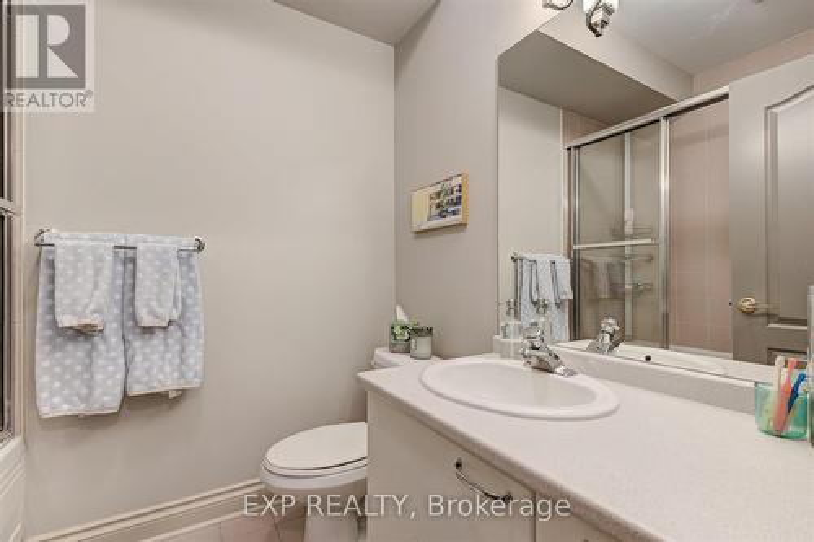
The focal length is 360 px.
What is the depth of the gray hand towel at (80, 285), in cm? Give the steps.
Edges: (84, 240), (84, 332)
True size ≈ 30.2 cm
Size in pixels = 332 - 240 = 92 px
Depth = focal length × true size / size in pixels = 360 × 30.2 / 92 = 118.2 cm
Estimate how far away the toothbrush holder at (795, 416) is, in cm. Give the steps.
Edges: (806, 383), (806, 438)
True size ≈ 9.8 cm
Size in pixels = 438 - 383 = 55 px
Depth = focal length × true size / size in pixels = 360 × 9.8 / 55 = 64.1 cm
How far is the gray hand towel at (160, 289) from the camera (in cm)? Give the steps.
Edges: (157, 243), (157, 327)
True size ≈ 30.3 cm
Size in pixels = 327 - 243 = 84 px
Depth = focal length × true size / size in pixels = 360 × 30.3 / 84 = 129.9 cm
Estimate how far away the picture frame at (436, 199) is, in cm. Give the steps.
Edges: (466, 174), (412, 232)
True size ≈ 35.2 cm
Size in pixels = √((466 - 412)² + (232 - 174)²) = 79 px
Depth = focal length × true size / size in pixels = 360 × 35.2 / 79 = 160.4 cm
